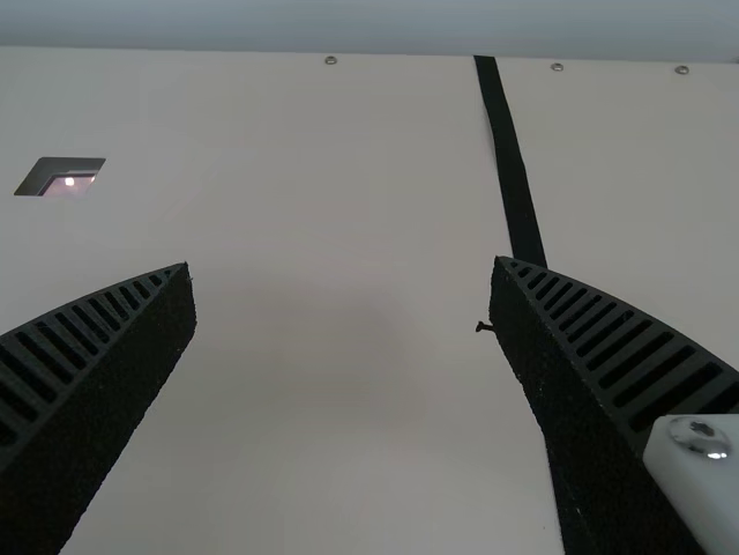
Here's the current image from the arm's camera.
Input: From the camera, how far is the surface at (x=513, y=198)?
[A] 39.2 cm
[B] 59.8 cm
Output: A
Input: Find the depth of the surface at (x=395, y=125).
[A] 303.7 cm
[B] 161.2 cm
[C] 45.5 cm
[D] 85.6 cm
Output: C
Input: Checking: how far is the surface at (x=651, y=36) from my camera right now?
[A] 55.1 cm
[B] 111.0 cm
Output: A
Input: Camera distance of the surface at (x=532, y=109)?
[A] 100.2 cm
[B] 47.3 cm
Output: B
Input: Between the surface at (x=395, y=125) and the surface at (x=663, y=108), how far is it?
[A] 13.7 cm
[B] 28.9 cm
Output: B
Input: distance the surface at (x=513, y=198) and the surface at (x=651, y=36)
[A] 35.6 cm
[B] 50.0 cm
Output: A
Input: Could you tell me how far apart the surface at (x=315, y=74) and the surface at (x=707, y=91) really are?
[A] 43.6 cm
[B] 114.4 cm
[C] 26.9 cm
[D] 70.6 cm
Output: A
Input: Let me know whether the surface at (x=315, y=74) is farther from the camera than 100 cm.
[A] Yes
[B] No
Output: B
